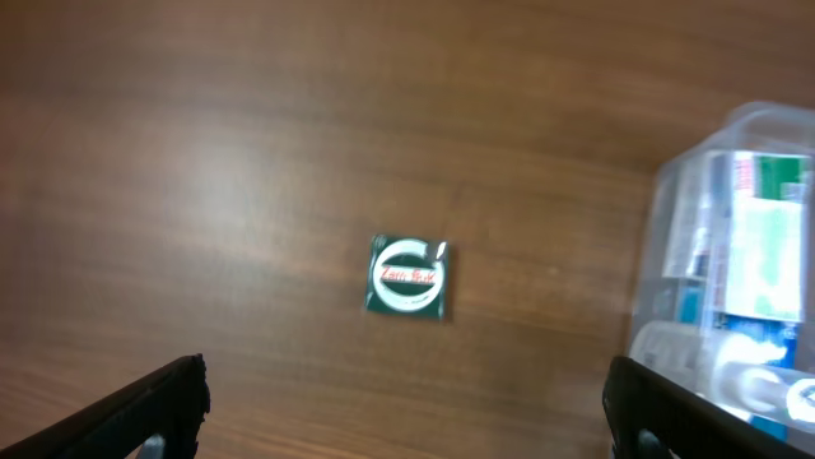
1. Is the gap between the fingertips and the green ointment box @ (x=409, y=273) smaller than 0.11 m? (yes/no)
no
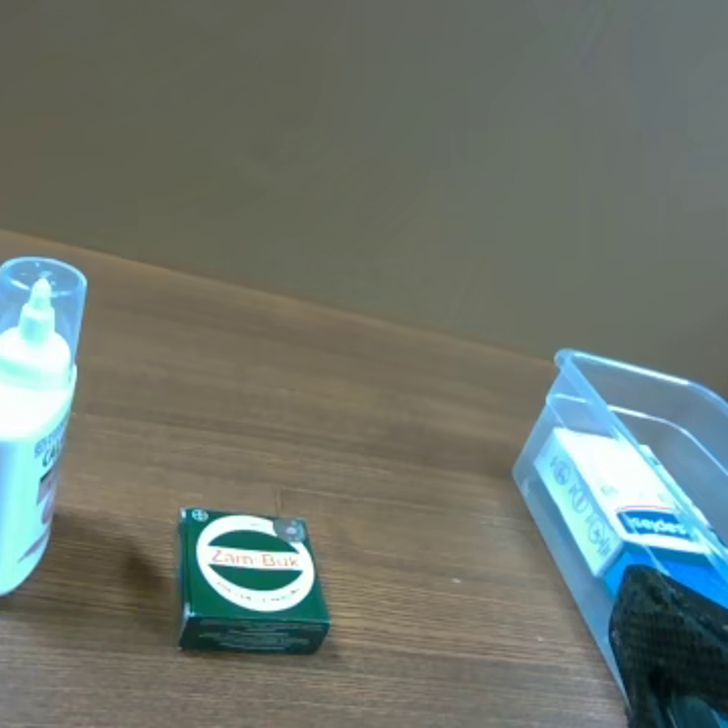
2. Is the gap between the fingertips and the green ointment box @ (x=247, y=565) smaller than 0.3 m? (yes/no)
yes
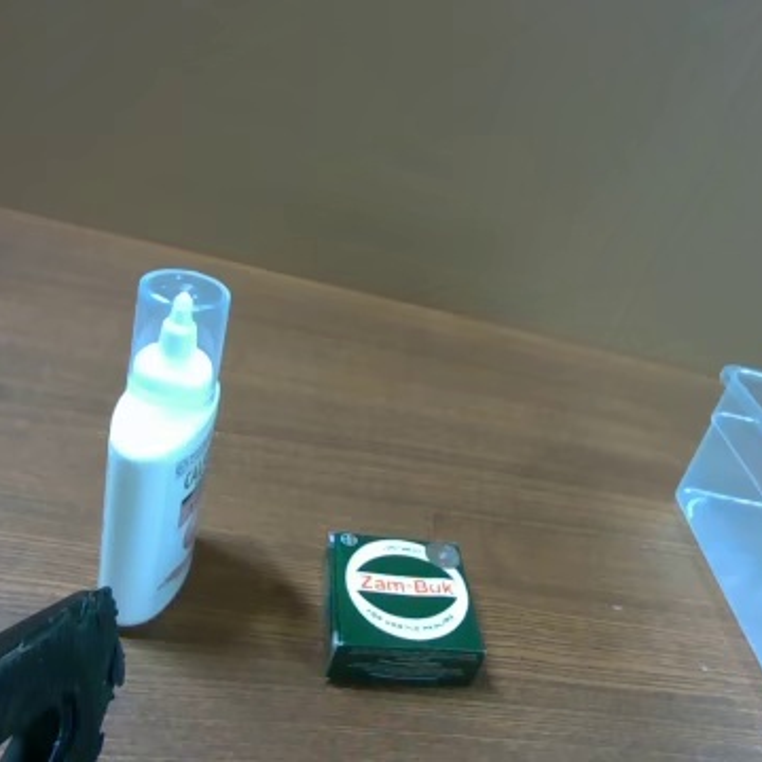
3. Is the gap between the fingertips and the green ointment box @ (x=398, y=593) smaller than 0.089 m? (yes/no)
no
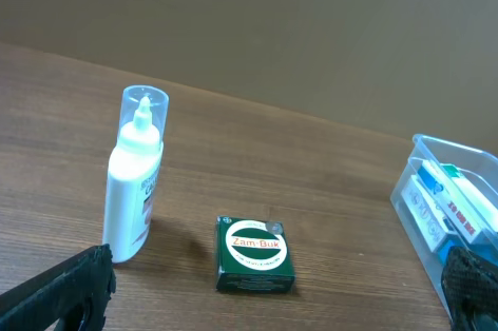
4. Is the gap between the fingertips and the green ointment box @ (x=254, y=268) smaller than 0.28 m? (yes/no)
yes
